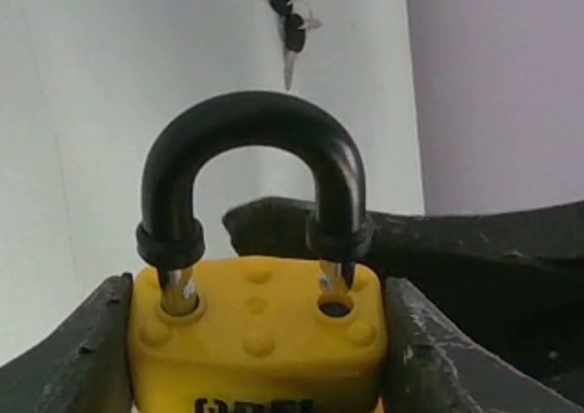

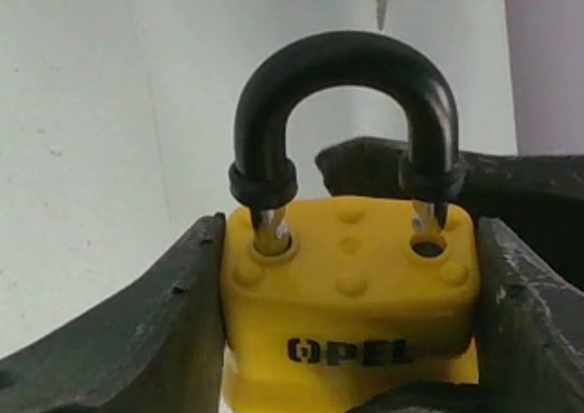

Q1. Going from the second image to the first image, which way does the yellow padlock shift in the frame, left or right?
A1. Left.

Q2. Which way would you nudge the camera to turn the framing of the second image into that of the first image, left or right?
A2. Right.

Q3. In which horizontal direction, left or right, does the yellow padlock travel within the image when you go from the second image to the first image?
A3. Left.

